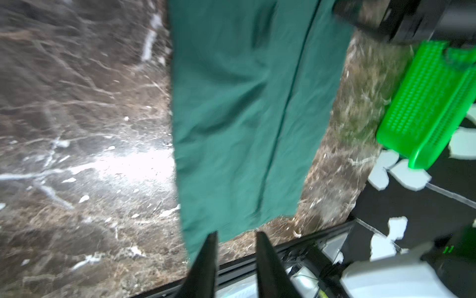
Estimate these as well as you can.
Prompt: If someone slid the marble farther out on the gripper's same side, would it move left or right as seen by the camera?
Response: left

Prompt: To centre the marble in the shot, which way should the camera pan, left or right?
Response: left

